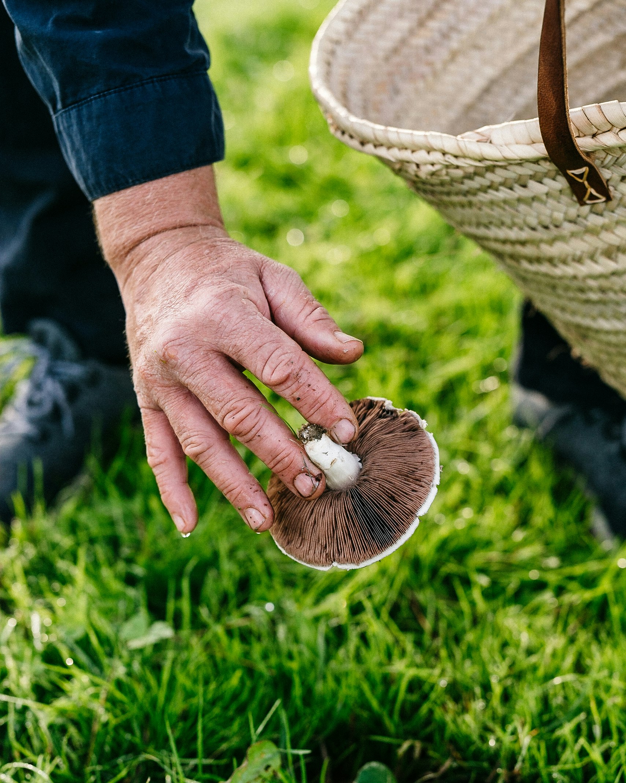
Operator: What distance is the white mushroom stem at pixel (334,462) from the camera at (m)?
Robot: 0.503
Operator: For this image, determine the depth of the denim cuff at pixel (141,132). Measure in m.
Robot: 0.533
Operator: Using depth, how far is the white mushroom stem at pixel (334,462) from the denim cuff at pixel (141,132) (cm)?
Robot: 20.1
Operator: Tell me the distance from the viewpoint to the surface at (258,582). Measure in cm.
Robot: 69.5
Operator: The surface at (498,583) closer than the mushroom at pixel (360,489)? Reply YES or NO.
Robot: NO
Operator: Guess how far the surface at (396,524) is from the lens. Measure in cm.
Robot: 48.8
